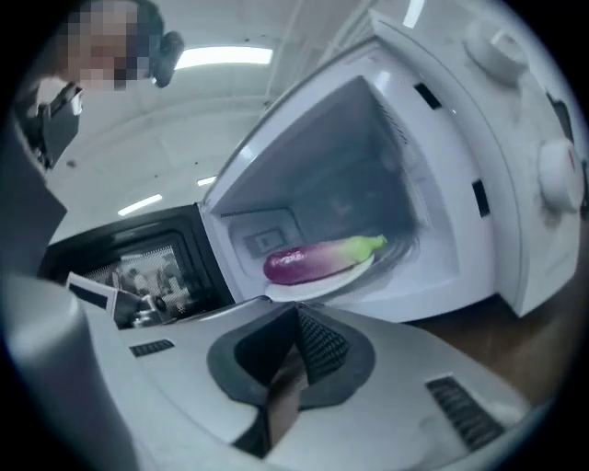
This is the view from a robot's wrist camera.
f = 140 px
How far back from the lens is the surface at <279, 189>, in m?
It's about 0.272 meters away.

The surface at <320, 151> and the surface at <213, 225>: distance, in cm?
~21.2 centimeters

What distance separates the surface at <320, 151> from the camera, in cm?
The surface at <320, 151> sits about 18.3 centimeters away.

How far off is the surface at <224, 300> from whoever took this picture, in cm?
Maybe 20.5 centimeters.

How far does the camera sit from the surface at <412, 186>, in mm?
The depth is 121 millimeters.

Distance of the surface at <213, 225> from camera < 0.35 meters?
Yep

